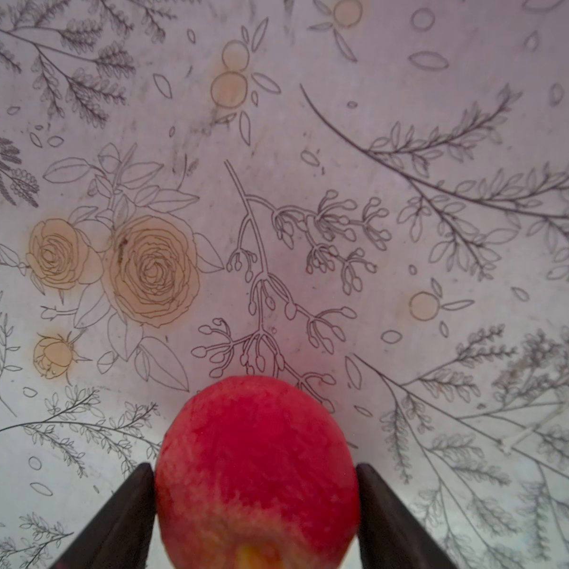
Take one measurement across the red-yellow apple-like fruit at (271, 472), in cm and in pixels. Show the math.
Physical size ≈ 5.3 cm
Edges: (155, 472), (355, 472)
Size in the image = 355 − 155 = 200 px
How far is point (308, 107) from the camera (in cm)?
10.4
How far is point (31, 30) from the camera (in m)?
0.118
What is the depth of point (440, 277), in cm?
10.3
